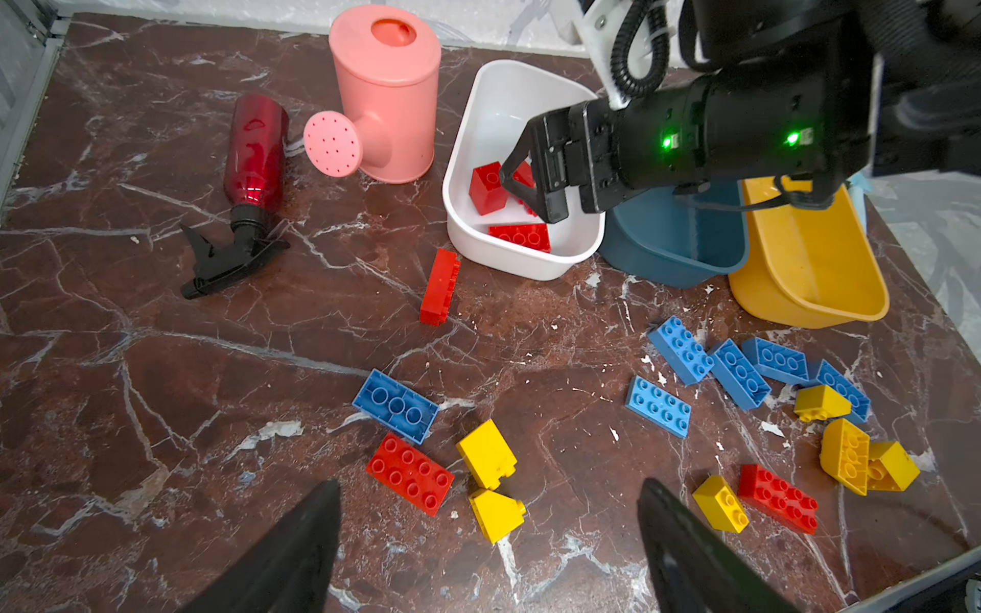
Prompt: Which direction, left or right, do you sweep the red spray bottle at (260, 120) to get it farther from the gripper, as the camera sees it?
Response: left

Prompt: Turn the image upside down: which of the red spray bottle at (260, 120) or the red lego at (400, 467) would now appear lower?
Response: the red spray bottle

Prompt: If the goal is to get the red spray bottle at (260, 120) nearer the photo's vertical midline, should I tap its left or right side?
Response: left

